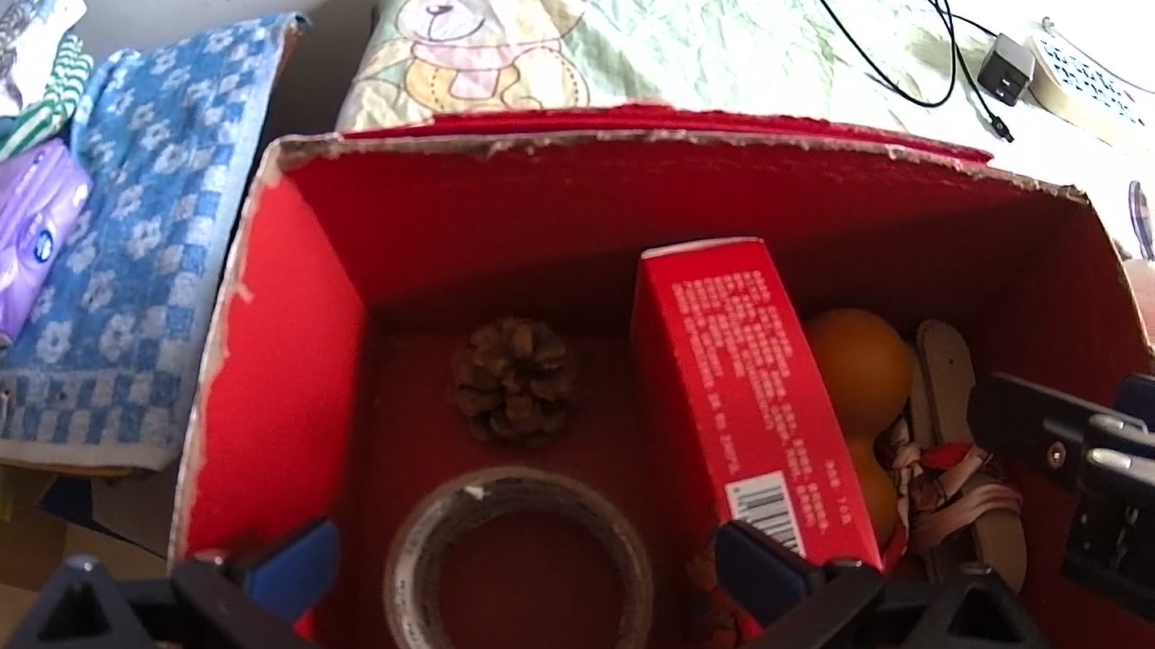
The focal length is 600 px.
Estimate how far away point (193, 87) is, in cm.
44.1
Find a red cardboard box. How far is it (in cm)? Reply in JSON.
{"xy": [273, 360], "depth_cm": 17.5}
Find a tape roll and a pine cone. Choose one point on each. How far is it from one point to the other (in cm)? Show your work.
Tape roll: pixel (522, 573), depth ~ 23.4 cm
Pine cone: pixel (514, 380), depth ~ 23.1 cm
Gap in the image plane ~ 7.9 cm
Depth gap = 23.4 - 23.1 = 0.3 cm
Total distance = sqrt(gap in the image plane**2 + depth gap**2) = sqrt(7.9**2 + 0.3**2) = 7.9 cm
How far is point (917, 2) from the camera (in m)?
0.395
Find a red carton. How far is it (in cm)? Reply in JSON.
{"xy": [746, 408], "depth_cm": 17.0}
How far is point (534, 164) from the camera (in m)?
0.171
